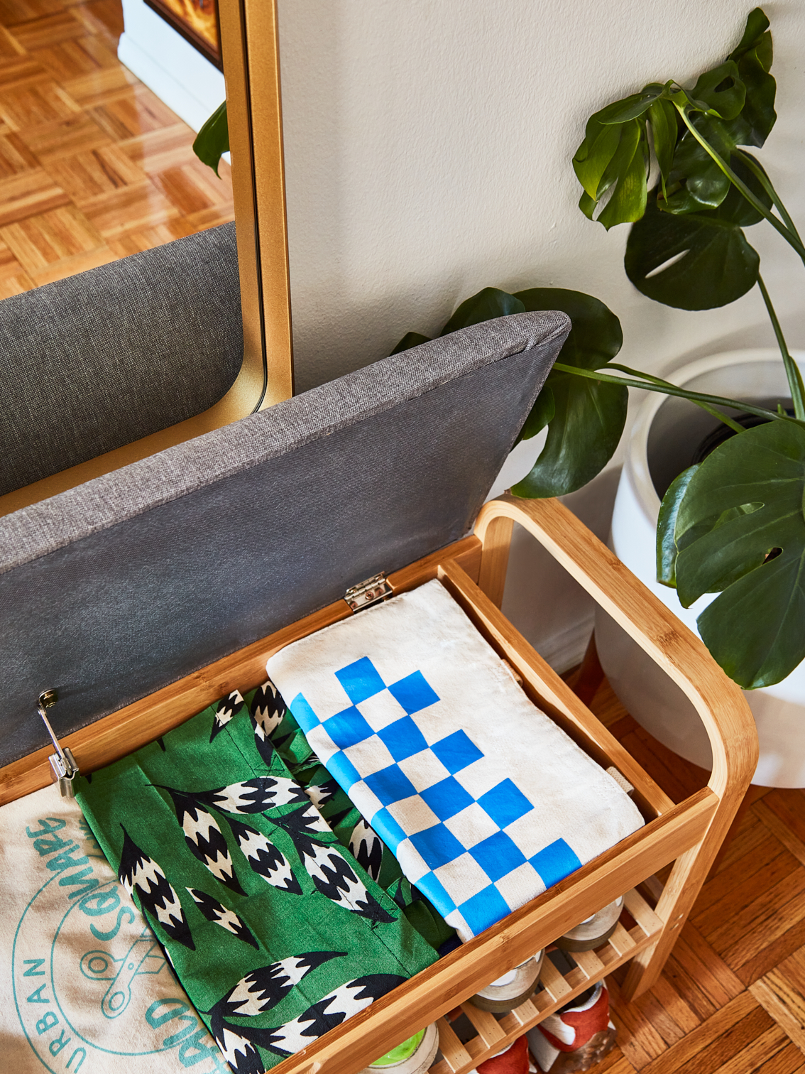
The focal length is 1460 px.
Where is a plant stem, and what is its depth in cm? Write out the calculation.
Position in the image: (673, 392)
Edge pixels: (553, 366), (798, 422)
Size in the image = √((798 − 553)² + (422 − 366)²) = 251 px
Actual size ≈ 22.2 cm
Depth = focal length × actual size / size in the image = 1460 × 22.2 / 251 = 129.1 cm
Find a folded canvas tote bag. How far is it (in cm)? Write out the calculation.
Position in the image: (450, 756)
Edge pixels: (324, 631), (566, 876)
Size in the image = √((566 − 324)² + (876 − 631)²) = 344 px
Actual size ≈ 29.2 cm
Depth = focal length × actual size / size in the image = 1460 × 29.2 / 344 = 123.9 cm
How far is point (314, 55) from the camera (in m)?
1.04
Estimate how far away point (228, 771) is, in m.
1.23
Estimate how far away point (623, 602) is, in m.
1.27
